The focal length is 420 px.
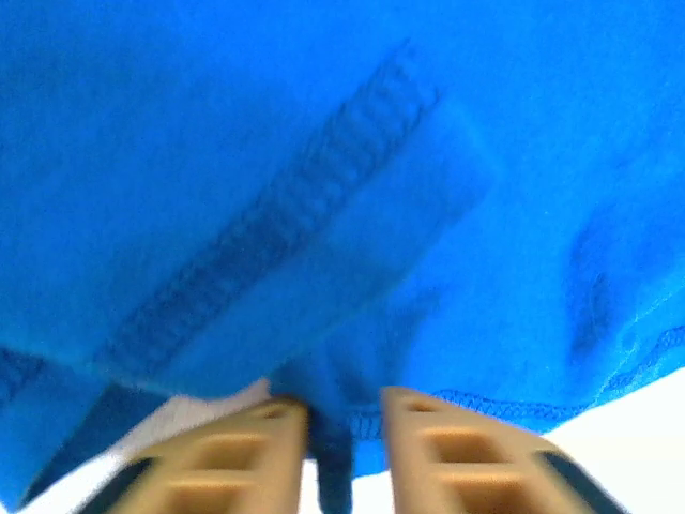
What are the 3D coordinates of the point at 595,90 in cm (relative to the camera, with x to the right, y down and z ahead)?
(5.7, -3.6, 9.1)

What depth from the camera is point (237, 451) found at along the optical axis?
0.07m

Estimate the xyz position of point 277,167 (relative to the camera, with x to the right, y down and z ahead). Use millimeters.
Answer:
(-10, -15, 71)

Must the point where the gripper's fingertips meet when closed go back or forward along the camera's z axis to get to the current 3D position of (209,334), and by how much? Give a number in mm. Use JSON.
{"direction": "back", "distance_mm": 17}

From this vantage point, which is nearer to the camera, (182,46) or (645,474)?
(182,46)

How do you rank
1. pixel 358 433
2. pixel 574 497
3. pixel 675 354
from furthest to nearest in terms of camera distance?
1. pixel 675 354
2. pixel 358 433
3. pixel 574 497

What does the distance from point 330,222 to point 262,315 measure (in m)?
0.02

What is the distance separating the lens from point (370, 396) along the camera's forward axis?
0.10 meters

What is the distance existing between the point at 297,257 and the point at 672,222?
0.315 feet

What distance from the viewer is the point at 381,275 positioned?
8.5cm

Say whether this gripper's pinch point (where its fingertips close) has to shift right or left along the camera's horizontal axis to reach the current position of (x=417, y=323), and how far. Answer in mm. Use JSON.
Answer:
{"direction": "right", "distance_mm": 18}

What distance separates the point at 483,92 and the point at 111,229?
0.07m

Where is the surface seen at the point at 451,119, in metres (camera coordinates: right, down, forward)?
(0.021, -0.025, 0.078)

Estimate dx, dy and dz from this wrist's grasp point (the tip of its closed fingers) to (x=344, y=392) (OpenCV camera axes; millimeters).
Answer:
(1, -2, 4)

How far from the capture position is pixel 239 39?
0.205 ft

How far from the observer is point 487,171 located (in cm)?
8.6

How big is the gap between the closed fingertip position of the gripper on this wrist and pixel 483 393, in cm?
4.3

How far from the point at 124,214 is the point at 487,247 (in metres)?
0.08

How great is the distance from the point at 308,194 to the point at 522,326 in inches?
2.83

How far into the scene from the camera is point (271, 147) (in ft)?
0.23

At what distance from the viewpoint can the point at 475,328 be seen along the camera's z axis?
0.11 metres

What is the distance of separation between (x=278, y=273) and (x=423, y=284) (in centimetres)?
3.6

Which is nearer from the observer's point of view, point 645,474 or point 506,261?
point 506,261

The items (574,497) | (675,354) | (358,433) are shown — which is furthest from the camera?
(675,354)

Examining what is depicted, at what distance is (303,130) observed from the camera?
70mm

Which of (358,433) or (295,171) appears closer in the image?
(295,171)

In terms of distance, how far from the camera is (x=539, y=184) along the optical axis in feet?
0.32
